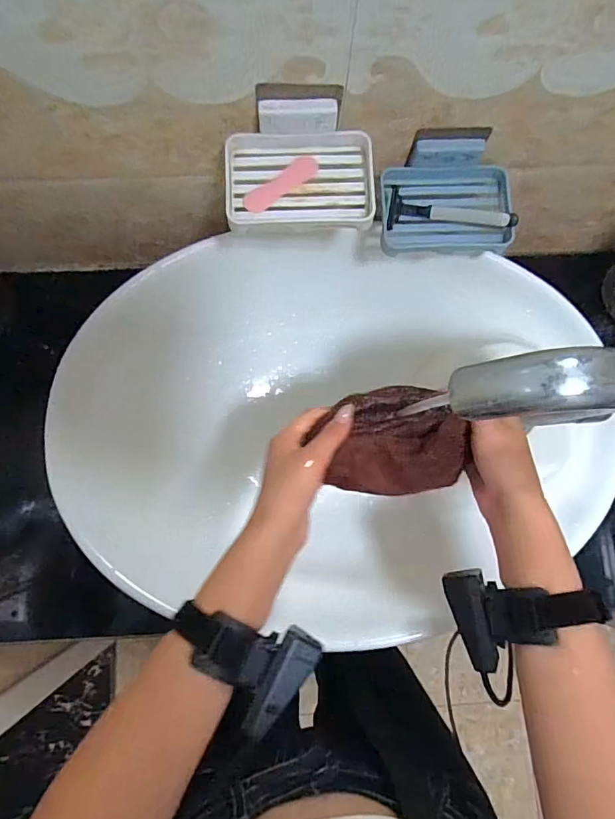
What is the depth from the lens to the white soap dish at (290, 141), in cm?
39.3
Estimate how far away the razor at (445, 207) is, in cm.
45.3
